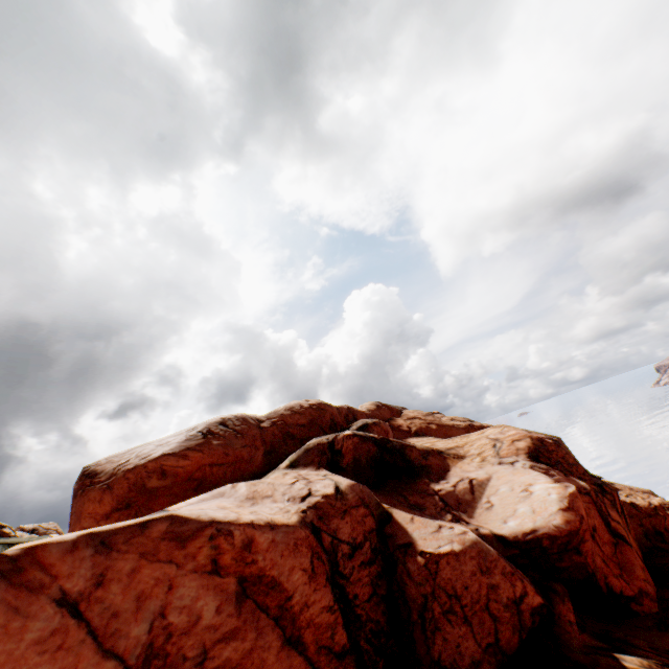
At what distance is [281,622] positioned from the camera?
11484 millimetres

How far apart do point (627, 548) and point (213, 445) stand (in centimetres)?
2415

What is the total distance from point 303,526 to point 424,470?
10.9 metres

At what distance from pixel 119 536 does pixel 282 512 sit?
20.8 feet

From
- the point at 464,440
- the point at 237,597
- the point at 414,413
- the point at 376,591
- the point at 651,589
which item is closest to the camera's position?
the point at 237,597

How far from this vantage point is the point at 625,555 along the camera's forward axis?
1677cm

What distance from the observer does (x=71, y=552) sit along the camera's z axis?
31.8 feet

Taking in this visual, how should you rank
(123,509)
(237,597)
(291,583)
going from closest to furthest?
(237,597) → (291,583) → (123,509)

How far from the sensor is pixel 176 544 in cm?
1158

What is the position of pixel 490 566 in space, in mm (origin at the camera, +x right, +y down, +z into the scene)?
(6373, 9442, 13641)

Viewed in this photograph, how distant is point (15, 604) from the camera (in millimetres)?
8125

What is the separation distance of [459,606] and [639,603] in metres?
9.17

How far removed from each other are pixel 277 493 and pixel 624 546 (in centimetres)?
1802

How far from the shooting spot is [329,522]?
50.6 ft

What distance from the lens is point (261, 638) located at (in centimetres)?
1109

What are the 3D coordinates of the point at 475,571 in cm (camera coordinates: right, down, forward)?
(565, 952, 1345)

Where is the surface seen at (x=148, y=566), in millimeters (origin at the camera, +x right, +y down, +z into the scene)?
(-5924, 7392, 10680)

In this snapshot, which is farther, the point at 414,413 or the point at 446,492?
the point at 414,413

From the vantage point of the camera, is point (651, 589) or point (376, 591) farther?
point (651, 589)

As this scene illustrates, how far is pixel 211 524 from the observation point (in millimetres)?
12234

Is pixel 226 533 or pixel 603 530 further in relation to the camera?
pixel 603 530

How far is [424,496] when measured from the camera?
1927 cm

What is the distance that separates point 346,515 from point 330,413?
13.8 m
